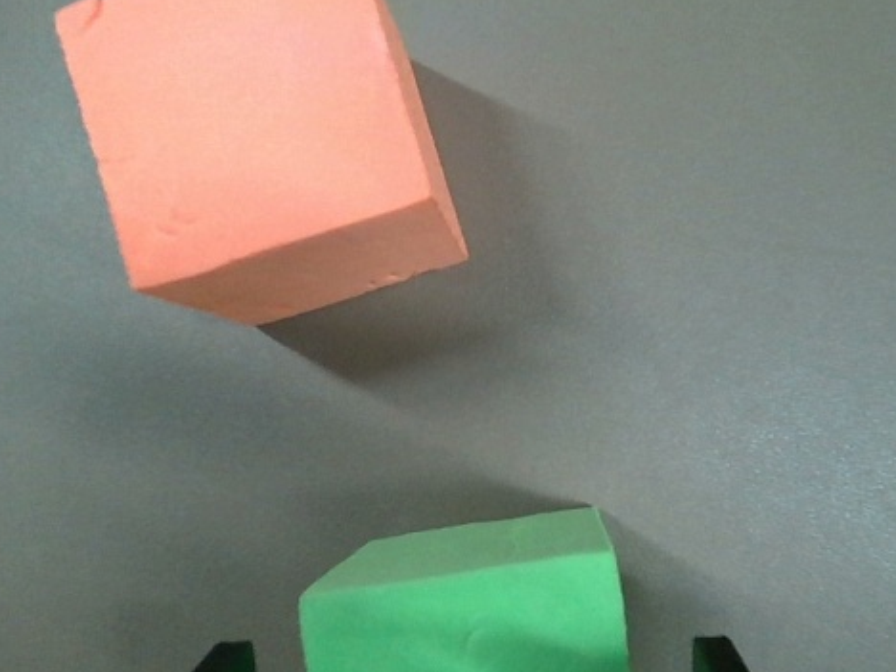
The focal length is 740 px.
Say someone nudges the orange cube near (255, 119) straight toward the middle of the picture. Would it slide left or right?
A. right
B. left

A

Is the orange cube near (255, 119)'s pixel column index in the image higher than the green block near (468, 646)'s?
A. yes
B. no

B

